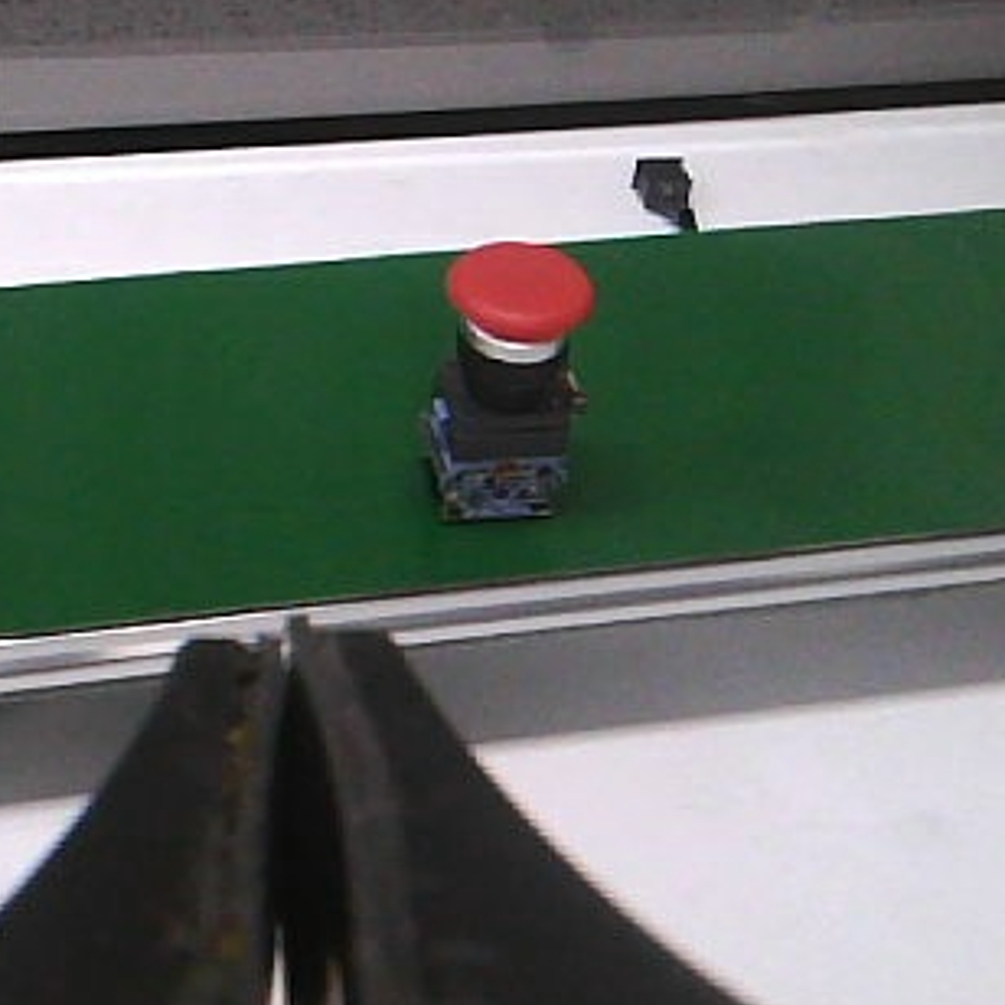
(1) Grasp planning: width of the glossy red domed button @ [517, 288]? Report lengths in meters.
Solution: About 0.038 m.
